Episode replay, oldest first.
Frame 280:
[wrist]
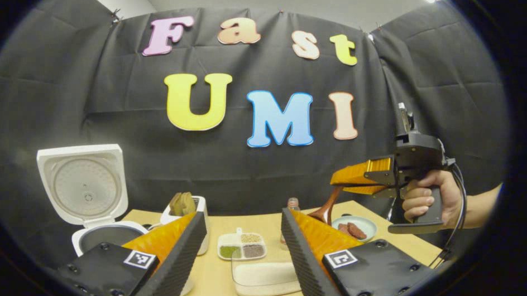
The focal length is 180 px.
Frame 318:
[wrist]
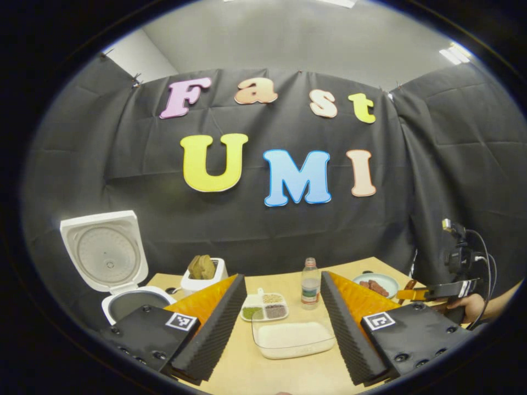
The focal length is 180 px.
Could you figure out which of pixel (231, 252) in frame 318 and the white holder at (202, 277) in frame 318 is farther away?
pixel (231, 252) in frame 318
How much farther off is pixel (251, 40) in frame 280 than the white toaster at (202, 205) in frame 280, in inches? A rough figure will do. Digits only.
10
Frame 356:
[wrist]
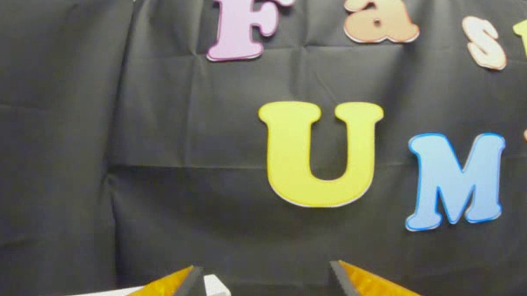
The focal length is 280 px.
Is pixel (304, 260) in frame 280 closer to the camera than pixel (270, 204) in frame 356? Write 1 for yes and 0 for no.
1
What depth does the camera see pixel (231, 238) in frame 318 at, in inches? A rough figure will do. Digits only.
34
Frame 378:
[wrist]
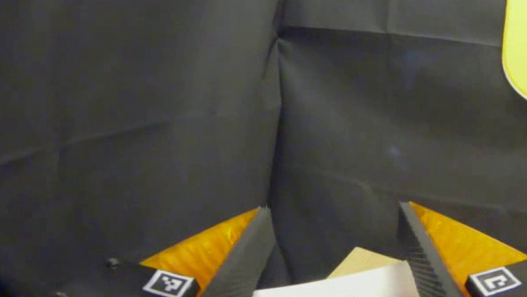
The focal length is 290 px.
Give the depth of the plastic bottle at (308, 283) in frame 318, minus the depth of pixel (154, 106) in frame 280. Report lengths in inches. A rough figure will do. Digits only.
-12
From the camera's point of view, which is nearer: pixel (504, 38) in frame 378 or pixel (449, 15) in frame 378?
pixel (504, 38) in frame 378
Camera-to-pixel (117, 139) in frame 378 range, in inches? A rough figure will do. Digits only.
22
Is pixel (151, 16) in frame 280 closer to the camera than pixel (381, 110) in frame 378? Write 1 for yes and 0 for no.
0
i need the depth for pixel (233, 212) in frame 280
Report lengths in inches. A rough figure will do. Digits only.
37
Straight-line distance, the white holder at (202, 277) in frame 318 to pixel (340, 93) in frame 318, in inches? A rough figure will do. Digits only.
55
